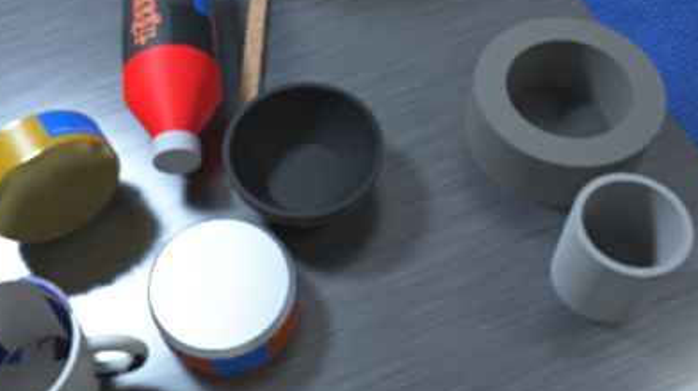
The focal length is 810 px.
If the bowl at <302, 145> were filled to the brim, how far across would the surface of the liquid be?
9.1 centimetres
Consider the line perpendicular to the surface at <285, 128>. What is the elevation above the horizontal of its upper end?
41°
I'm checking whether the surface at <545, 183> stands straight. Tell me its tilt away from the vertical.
0°
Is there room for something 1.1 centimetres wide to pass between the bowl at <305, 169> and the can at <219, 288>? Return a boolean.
false
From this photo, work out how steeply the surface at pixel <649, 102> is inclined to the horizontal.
0°
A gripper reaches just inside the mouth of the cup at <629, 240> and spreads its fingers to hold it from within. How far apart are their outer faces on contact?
5.2 centimetres
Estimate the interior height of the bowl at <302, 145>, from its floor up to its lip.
3.7 centimetres
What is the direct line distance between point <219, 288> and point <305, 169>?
11.0 centimetres
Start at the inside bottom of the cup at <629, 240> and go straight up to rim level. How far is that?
6.5 centimetres
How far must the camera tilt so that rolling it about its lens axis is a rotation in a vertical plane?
61°
